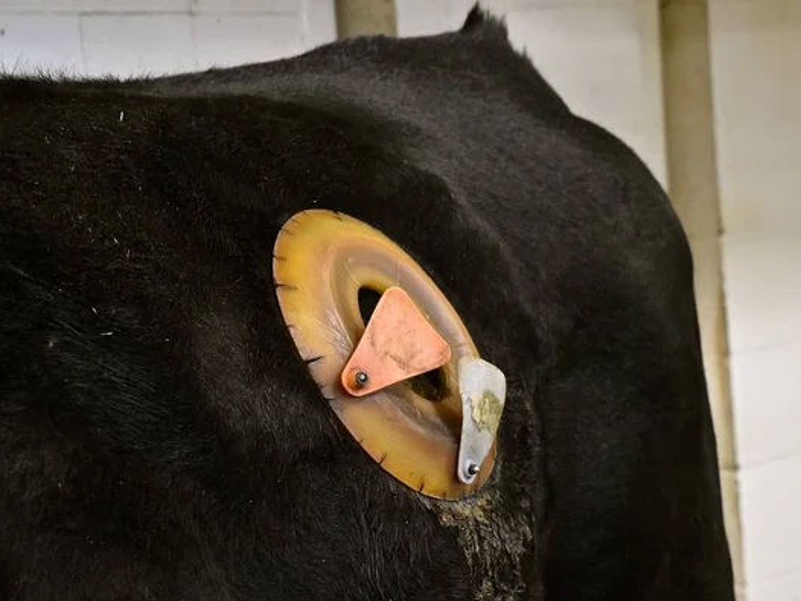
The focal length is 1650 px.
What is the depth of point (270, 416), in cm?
93.6
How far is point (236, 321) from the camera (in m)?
0.945
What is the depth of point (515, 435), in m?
1.083
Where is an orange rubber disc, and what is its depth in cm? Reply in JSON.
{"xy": [338, 329], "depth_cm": 97.3}
